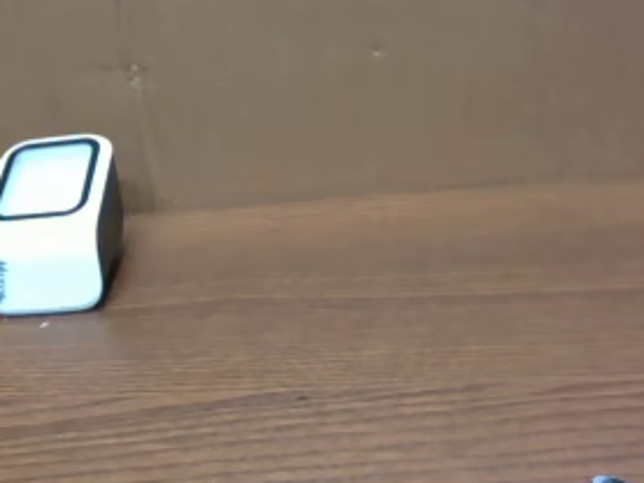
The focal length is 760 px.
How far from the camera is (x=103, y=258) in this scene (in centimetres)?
49.9

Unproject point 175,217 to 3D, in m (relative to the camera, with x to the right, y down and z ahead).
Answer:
(-0.124, -0.021, 0.624)

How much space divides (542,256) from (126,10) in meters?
0.353

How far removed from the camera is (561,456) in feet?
1.170

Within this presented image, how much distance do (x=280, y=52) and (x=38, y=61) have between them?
0.646ft

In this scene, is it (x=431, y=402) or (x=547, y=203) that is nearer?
(x=431, y=402)

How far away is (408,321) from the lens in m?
0.463

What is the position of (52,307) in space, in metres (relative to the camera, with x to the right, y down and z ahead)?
(-0.184, 0.045, 0.493)

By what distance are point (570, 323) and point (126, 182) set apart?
36.8cm

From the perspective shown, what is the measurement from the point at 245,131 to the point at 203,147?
38 mm

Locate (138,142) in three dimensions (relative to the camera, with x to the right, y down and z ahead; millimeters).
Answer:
(-154, -83, 616)

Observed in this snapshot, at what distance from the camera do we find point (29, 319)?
49.2 cm

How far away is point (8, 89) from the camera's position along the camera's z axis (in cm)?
59.6

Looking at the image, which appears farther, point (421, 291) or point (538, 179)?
point (538, 179)

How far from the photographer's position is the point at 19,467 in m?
0.363

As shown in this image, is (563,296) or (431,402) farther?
(563,296)

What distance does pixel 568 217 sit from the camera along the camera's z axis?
567 mm

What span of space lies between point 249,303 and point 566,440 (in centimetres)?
20.8

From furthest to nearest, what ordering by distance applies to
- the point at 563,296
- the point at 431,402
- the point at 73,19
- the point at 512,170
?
1. the point at 512,170
2. the point at 73,19
3. the point at 563,296
4. the point at 431,402

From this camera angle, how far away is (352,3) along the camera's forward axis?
569 millimetres

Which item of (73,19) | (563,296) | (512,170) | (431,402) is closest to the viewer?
(431,402)

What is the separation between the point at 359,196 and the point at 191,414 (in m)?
0.287

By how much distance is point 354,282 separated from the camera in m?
0.507
